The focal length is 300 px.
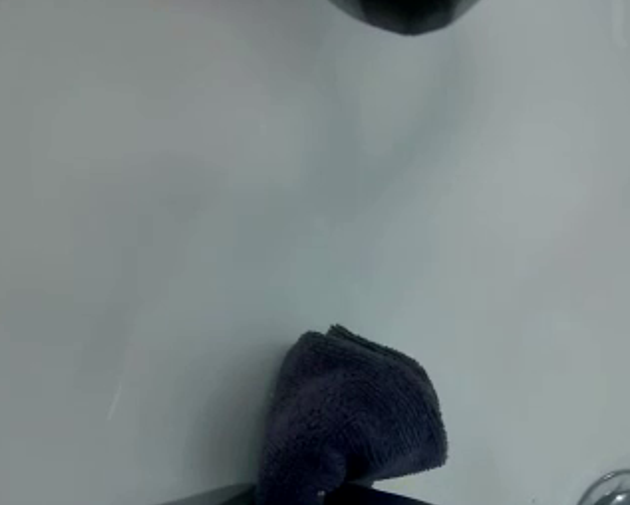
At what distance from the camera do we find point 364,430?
7.5 centimetres

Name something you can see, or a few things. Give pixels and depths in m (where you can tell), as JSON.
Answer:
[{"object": "dark cloth", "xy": [352, 412], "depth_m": 0.078}, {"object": "bathtub", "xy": [56, 191]}]

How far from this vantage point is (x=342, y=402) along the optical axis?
8.0 centimetres

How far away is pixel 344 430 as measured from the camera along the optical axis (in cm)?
7.4

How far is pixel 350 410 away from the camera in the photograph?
0.079m
